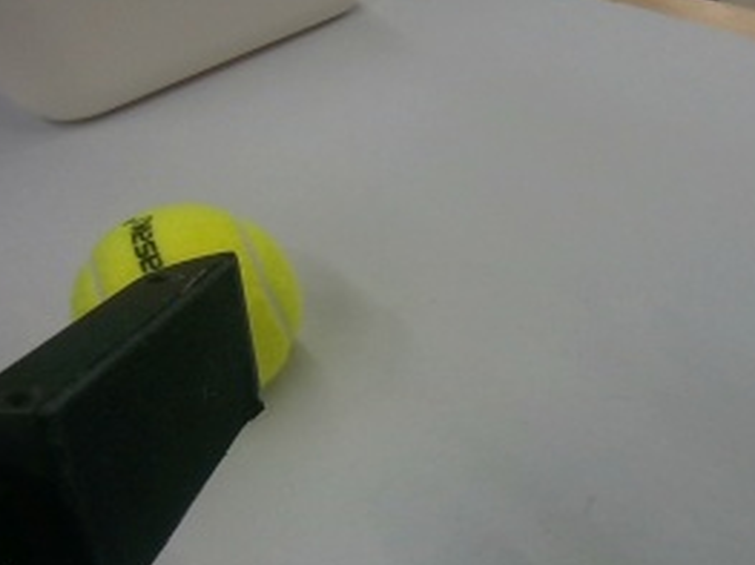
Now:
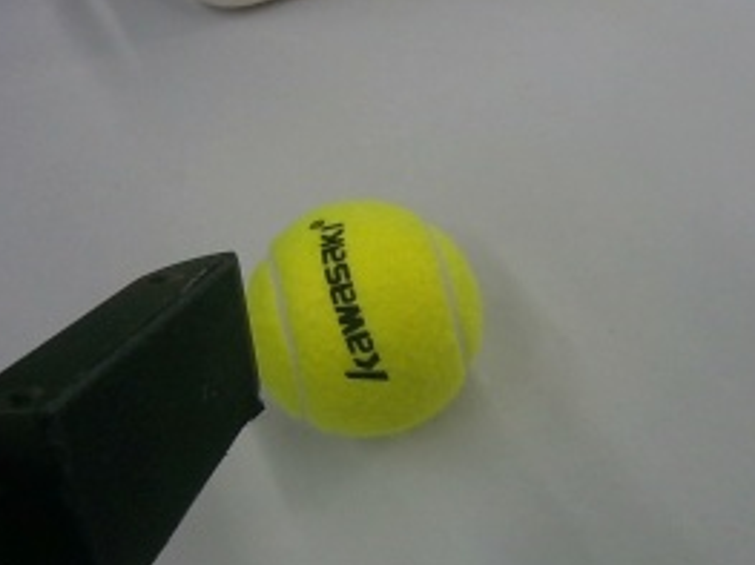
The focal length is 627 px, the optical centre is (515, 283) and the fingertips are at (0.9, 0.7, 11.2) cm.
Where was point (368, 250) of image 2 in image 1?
[173, 227]
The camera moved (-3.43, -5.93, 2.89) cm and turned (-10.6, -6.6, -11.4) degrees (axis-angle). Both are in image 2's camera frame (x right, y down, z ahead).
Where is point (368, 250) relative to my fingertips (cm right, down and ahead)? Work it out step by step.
Same point in image 1: (173, 227)
Lens distortion: small
With the camera's turn undone = (173, 227) rotated by (10.6, 6.6, 11.4) degrees = (278, 54)
Shift in y = 54 - 250 = -196 px
Pixels from centre = 54 - 283 = -229 px
Depth = (focal length × move down - pixels from centre × move ahead) / shift = (627 × (-5.93) - (-229) × 2.89) / (-196) = (-3718.11 - (-661.81)) / (-196) = -3056.3 / (-196) = 15.6 cm
Right of the camera = (x - centre x) × depth / focal length = (368 - 515) × 15.6 / 627 = -3.7 cm
Down from the camera = (y - centre y) × depth / focal length = (250 - 283) × 15.6 / 627 = -0.8 cm
From the fingertips = (right, down, depth) - fingertips = (-3.7, -0.8, 15.6) - (0.9, 0.7, 11.2) = (-4.6, -1.5, 4.4) cm
Between the fingers? no
